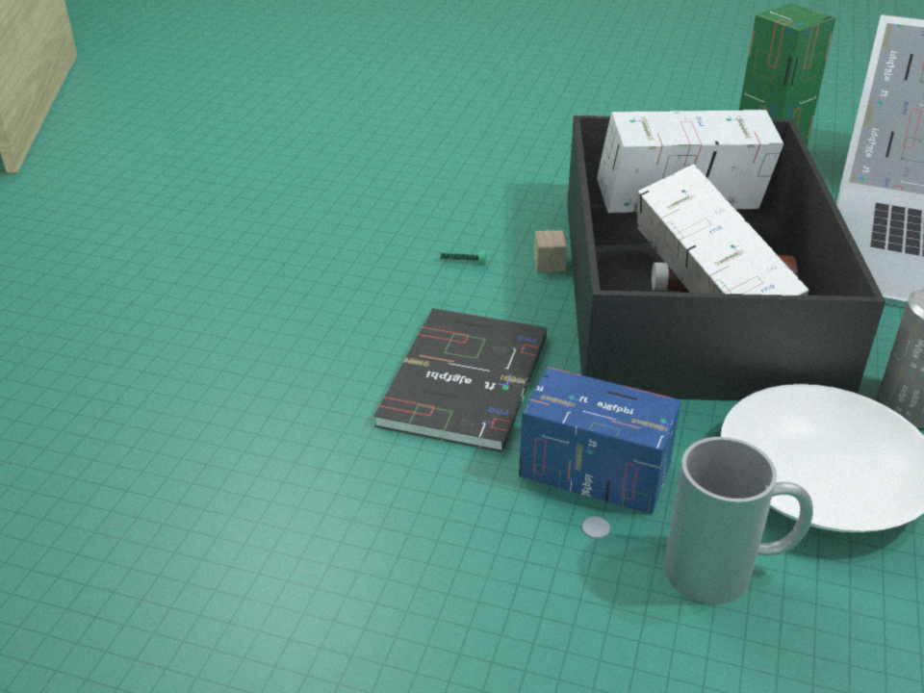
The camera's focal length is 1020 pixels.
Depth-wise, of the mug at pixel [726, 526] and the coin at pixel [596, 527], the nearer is the mug.
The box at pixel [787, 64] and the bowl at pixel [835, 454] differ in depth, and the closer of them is the bowl.
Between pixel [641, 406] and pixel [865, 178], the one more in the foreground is pixel [641, 406].
